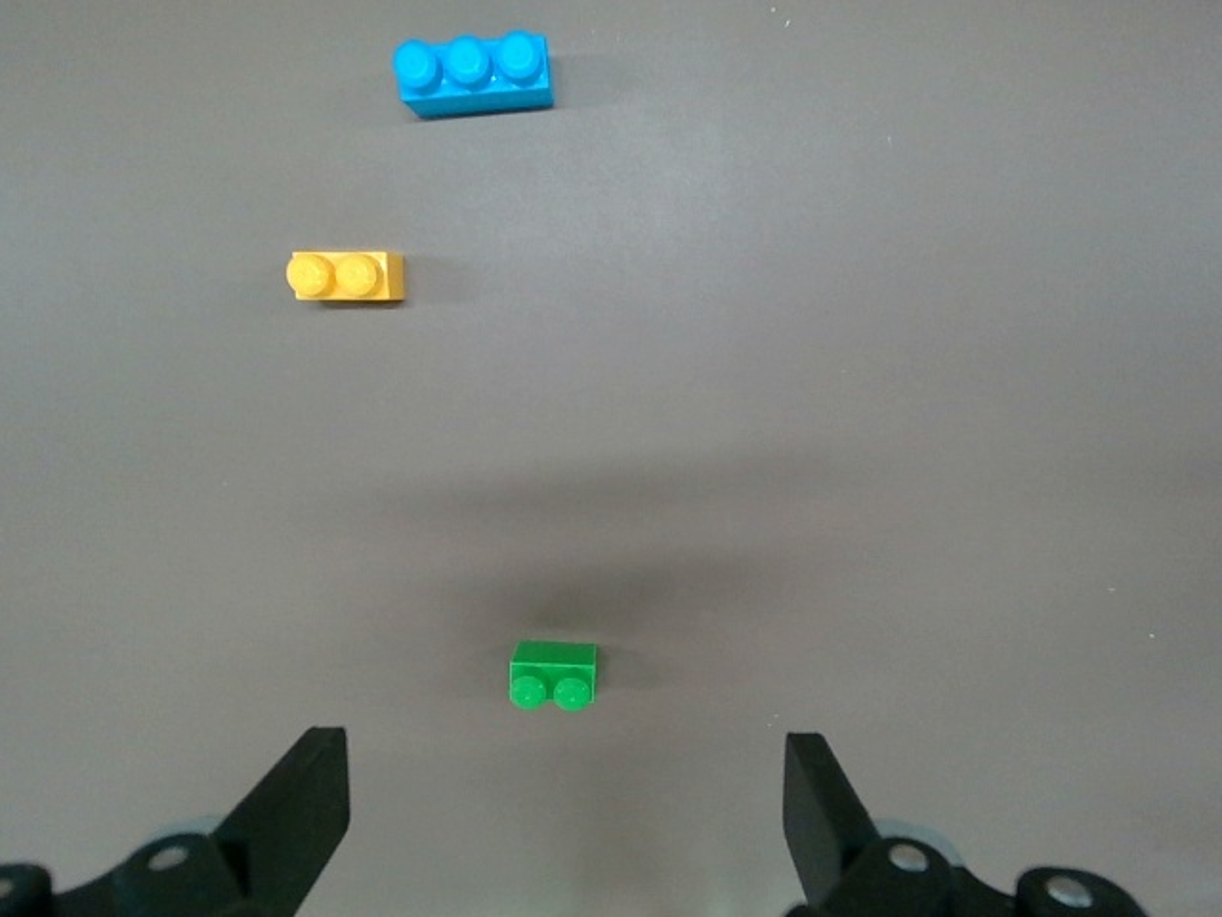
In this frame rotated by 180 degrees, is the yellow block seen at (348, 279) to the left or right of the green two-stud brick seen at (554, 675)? right
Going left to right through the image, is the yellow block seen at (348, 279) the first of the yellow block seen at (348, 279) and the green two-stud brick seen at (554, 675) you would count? yes
